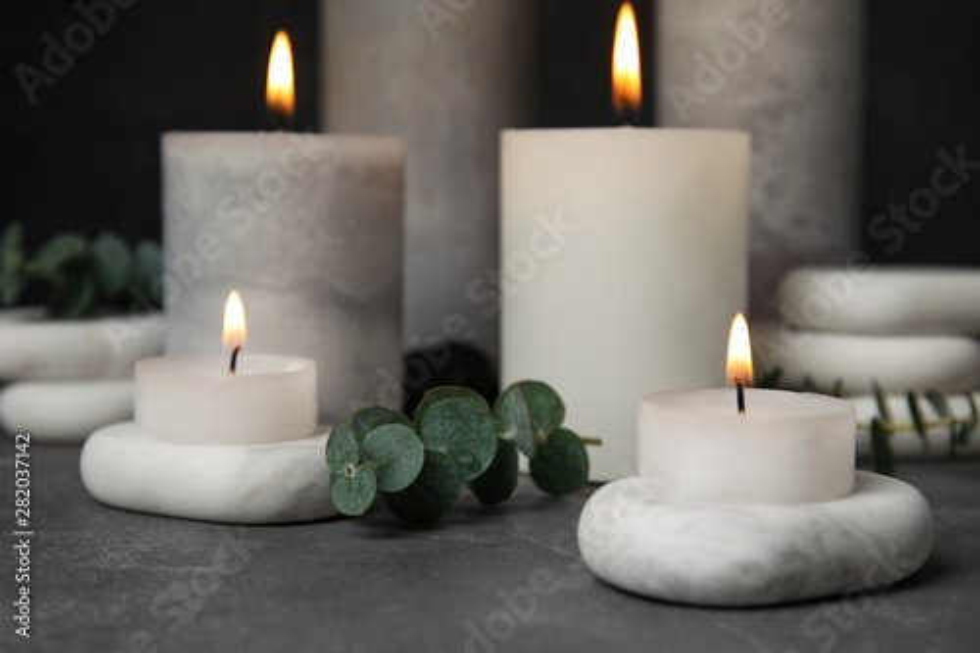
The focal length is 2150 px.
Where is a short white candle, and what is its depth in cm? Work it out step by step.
Pixel: (745, 442)
Endpoints: (637, 434), (853, 448)
Size in the image = sqrt((853 - 637)^2 + (448 - 434)^2) = 216 px
Physical size ≈ 4.0 cm
Depth = focal length * physical size / size in the image = 2150 * 4.0 / 216 = 39.8 cm
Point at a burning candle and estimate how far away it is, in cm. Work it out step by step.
Pixel: (291, 250)
Endpoints: (236, 136), (361, 402)
Size in the image = sqrt((361 - 236)^2 + (402 - 136)^2) = 294 px
Physical size ≈ 6.8 cm
Depth = focal length * physical size / size in the image = 2150 * 6.8 / 294 = 49.7 cm
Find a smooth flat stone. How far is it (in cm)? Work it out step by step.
Pixel: (755, 546)
Endpoints: (579, 546), (931, 542)
Size in the image = sqrt((931 - 579)^2 + (546 - 542)^2) = 352 px
Physical size ≈ 6.4 cm
Depth = focal length * physical size / size in the image = 2150 * 6.4 / 352 = 39.1 cm
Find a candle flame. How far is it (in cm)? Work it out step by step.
Pixel: (281, 79)
Endpoints: (281, 30), (281, 118)
Size in the image = 118 - 30 = 88 px
Physical size ≈ 2.0 cm
Depth = focal length * physical size / size in the image = 2150 * 2.0 / 88 = 48.9 cm
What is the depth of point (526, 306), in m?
0.486
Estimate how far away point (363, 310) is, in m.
0.502
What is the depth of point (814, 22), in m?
0.560
